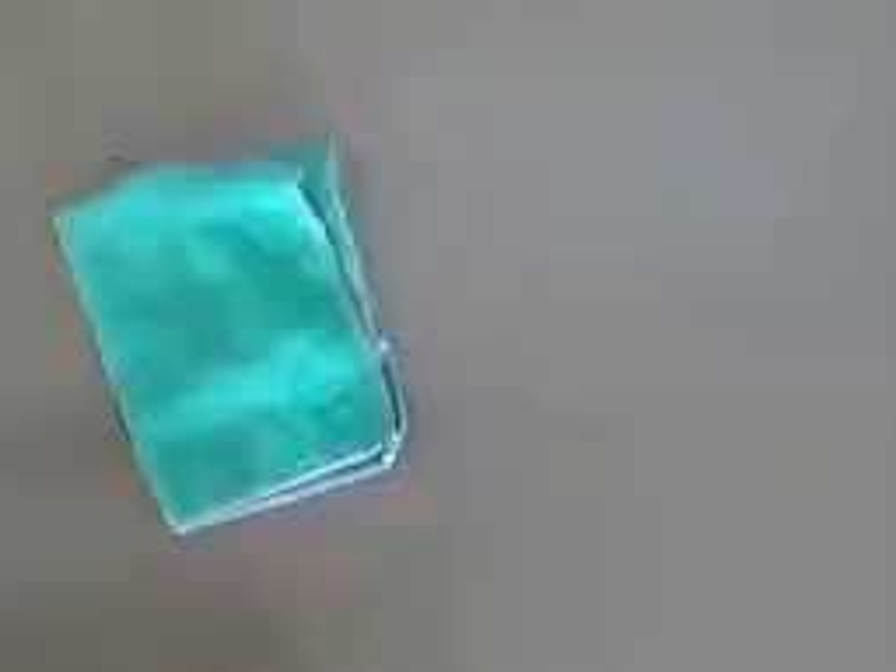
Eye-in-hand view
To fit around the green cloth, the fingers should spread 12 cm.
